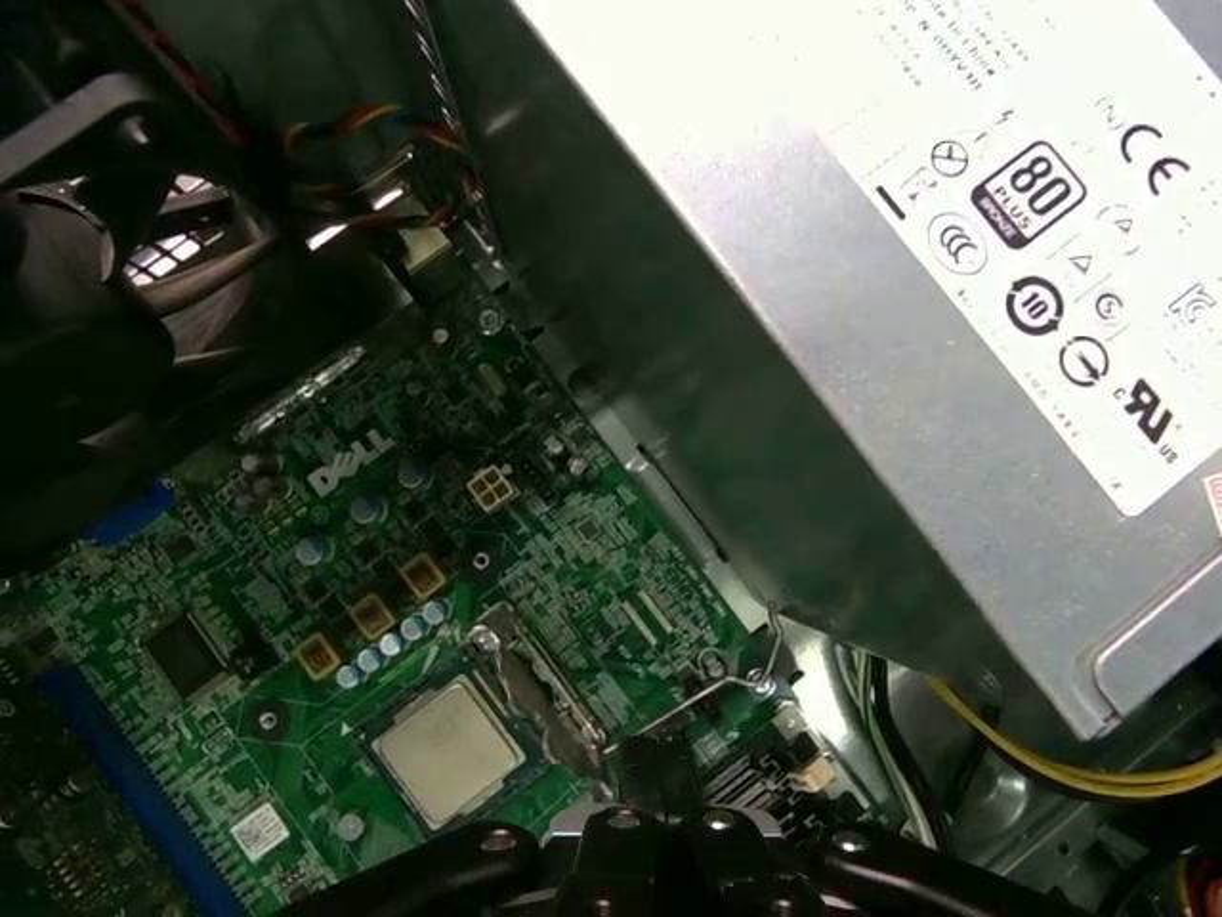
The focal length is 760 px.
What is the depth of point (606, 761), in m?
0.211
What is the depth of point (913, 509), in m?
0.082
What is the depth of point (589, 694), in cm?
21.7
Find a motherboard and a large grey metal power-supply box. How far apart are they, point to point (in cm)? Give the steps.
Motherboard: pixel (384, 621), depth ≈ 21.0 cm
Large grey metal power-supply box: pixel (881, 258), depth ≈ 8.4 cm
Offset in the image plane ≈ 11.5 cm
Depth offset = 21.0 - 8.4 = 12.6 cm
Straight-line distance = sqrt(offset in the image plane^2 + depth offset^2) = sqrt(11.5^2 + 12.6^2) = 17.1 cm
